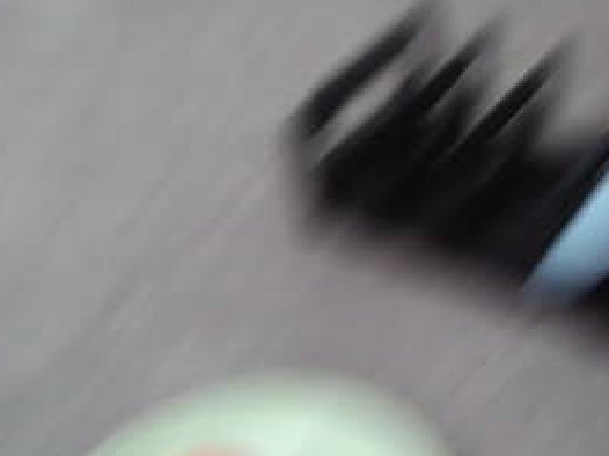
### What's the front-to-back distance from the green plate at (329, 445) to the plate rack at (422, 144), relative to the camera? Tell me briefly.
Close to 11.5 cm.

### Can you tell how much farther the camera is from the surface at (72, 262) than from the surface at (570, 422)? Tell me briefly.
Looks like 17.0 cm.

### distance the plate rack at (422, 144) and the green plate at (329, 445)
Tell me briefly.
Somewhere around 20.2 cm.

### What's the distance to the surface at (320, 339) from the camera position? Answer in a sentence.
It's 56.5 cm away.

